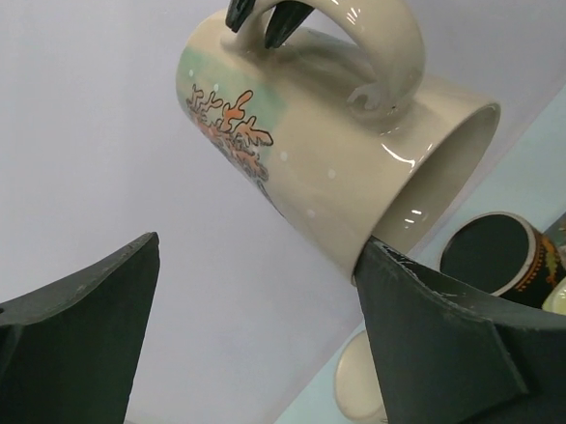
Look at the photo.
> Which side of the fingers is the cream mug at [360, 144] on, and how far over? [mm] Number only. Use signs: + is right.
+37
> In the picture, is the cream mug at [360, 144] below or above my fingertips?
above
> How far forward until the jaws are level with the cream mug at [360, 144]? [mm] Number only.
15
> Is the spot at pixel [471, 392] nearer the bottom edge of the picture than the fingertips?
yes
